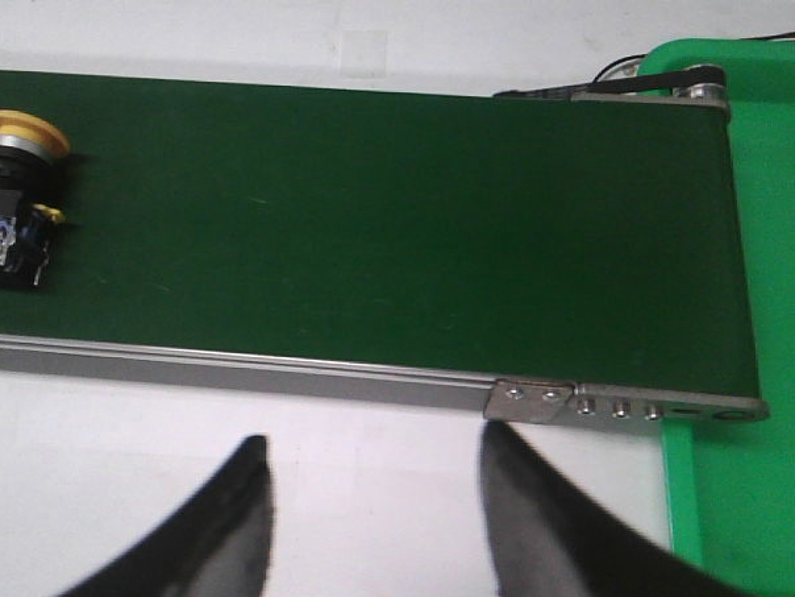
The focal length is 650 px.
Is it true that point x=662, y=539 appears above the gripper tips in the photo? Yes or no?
No.

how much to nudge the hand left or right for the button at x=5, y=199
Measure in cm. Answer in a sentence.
Relative to the jaws, the side-to-side position of the button at x=5, y=199 is 16.9 cm to the left.

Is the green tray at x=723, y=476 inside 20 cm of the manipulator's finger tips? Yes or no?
no

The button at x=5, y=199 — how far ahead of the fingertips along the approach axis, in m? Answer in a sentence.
Only counting the approach direction, the button at x=5, y=199 is forward of the fingertip plane by 0.194 m.

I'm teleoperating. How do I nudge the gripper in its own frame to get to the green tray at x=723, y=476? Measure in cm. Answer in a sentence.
The hand-frame displacement from the fingertips to the green tray at x=723, y=476 is 17.2 cm to the right, 12.6 cm down and 17.9 cm forward.

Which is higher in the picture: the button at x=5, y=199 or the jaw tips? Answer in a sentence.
In the picture, the button at x=5, y=199 appears higher than the jaw tips.

